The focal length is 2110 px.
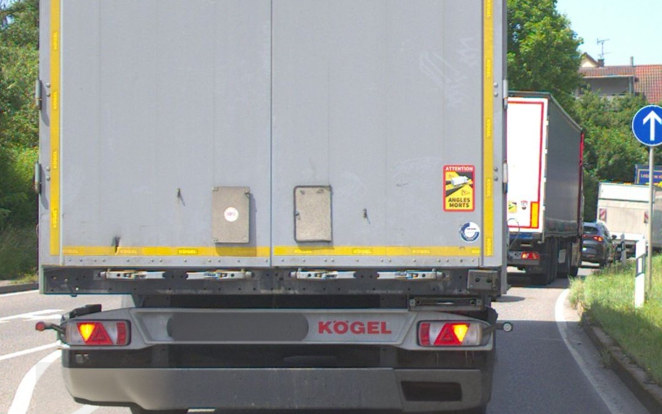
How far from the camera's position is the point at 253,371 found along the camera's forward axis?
12.3 m

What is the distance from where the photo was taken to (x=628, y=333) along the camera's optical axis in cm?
2208

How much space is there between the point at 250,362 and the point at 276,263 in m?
0.77

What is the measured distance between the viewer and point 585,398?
53.9 ft

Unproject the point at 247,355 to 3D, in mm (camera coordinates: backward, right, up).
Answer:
(-12513, -491, -868)

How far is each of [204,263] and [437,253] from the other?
125cm

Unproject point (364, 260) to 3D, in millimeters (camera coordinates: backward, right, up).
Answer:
(-11315, 179, -281)

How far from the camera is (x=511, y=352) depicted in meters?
21.5

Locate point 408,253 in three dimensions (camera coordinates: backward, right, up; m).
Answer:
(-11.30, 0.41, -0.25)

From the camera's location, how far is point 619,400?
16275 mm

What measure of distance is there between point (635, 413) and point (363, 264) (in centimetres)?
442

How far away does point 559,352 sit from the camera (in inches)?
854

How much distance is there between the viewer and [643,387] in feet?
57.3

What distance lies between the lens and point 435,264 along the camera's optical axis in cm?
1151

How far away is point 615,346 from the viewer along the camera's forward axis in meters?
22.6

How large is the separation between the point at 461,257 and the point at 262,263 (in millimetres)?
1072
